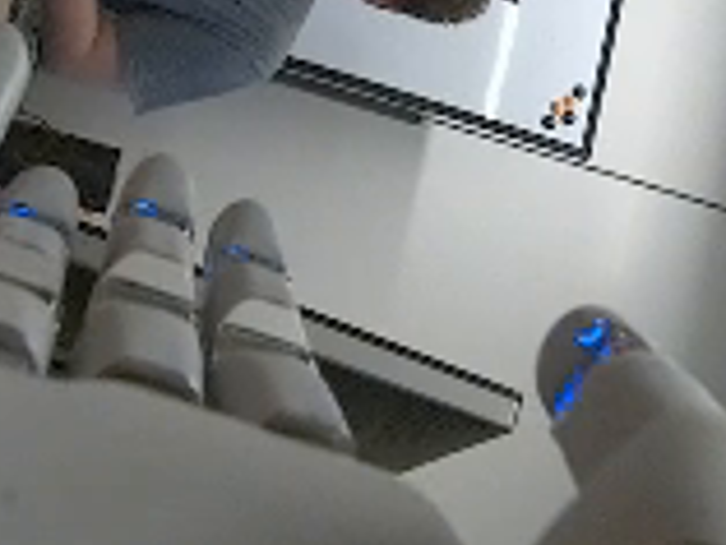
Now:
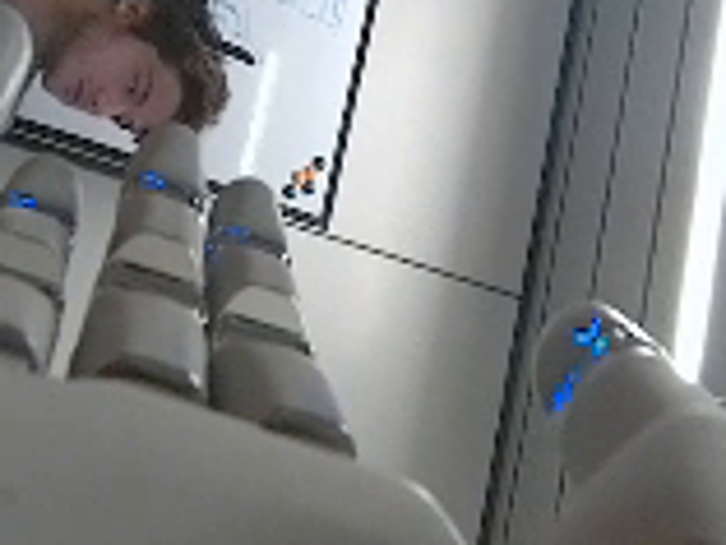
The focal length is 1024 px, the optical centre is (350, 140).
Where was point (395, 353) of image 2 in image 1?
[658, 288]
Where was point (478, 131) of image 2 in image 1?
out of view
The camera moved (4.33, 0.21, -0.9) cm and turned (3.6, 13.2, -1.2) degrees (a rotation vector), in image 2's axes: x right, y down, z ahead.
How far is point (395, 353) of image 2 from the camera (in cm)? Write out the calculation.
Match in image 1: (658, 288)
Lens distortion: small, but non-square pixels can throw off triangulation
Depth ≈ 253.1 cm
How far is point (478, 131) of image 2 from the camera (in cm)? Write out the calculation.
Match in image 1: out of view, so can't triangulate
Depth ≈ 268.0 cm
